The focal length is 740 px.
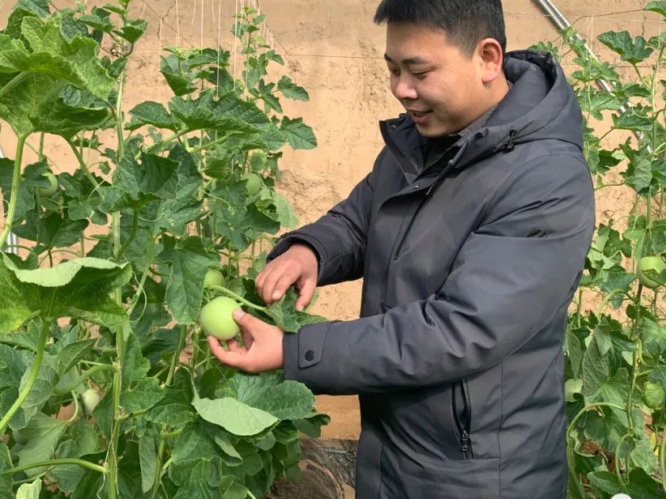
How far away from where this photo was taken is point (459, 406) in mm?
1294

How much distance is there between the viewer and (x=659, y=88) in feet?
14.6

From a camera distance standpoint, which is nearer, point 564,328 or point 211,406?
point 211,406

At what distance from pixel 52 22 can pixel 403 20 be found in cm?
72

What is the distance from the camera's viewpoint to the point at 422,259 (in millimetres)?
1326

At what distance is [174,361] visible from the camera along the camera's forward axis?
3.83 feet

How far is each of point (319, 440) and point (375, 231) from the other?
1.41m

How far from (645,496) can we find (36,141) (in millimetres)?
3997

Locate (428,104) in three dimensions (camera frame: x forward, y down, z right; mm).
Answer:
(1304, -255, 169)

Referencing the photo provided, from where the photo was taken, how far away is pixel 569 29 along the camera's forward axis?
7.47ft

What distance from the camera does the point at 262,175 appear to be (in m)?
2.48

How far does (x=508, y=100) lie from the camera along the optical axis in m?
1.33

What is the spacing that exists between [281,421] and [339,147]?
12.7 ft

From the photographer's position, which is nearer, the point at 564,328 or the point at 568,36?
the point at 564,328

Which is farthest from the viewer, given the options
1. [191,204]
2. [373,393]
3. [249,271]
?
[249,271]

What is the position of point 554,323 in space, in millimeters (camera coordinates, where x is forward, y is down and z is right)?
(1368, 136, 406)

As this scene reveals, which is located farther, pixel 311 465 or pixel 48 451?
pixel 311 465

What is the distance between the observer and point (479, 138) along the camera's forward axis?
127cm

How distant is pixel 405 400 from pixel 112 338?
0.58m

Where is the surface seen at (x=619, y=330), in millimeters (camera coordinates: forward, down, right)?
(1830, 198, 702)

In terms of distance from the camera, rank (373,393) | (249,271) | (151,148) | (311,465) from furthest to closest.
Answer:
(311,465), (249,271), (373,393), (151,148)

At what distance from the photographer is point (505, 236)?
1.19 meters

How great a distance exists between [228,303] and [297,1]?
15.0ft
